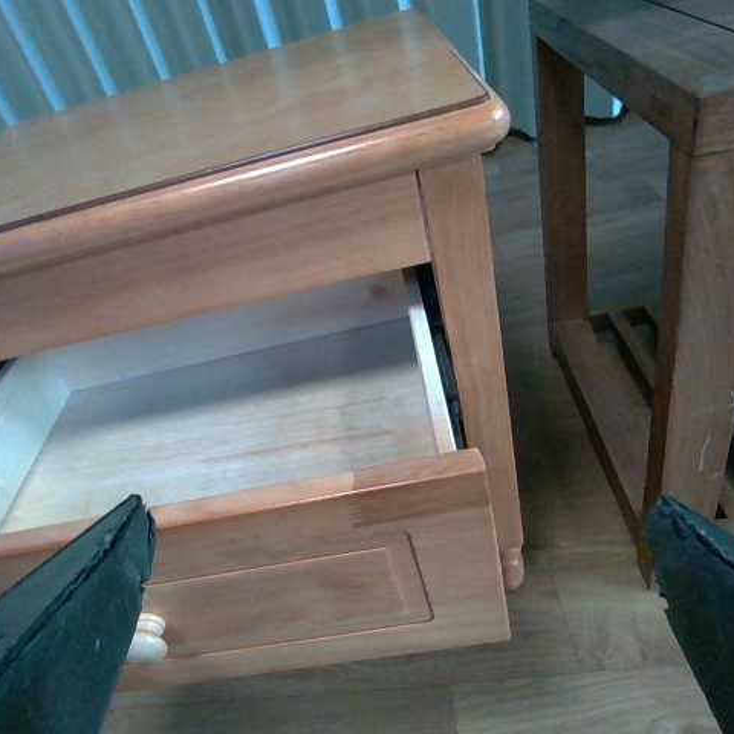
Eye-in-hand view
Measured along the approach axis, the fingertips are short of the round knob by 12 cm.
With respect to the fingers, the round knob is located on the left.
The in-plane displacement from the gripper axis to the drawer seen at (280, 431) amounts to 5 cm left and 20 cm down.
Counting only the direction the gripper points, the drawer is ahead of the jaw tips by 31 cm.
